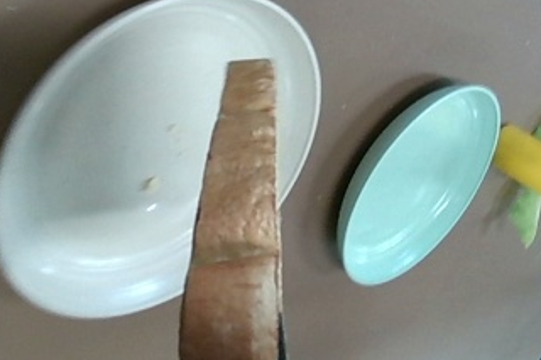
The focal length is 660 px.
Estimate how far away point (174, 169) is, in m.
0.38
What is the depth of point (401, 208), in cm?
60.3
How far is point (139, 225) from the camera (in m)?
0.38
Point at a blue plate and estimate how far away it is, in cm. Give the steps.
Pixel: (418, 178)
Endpoints: (346, 270), (486, 90)
Span in the image = sqrt((486 - 346)^2 + (270 - 90)^2) = 228 px
Physical span: about 19.5 cm
Distance = focal length * physical span / span in the image = 660 * 19.5 / 228 = 56.4 cm
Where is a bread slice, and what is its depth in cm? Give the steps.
Pixel: (230, 313)
Endpoints: (188, 278), (279, 278)
Span in the image = 279 - 188 = 91 px
Physical span: about 1.8 cm
Distance = focal length * physical span / span in the image = 660 * 1.8 / 91 = 13.1 cm
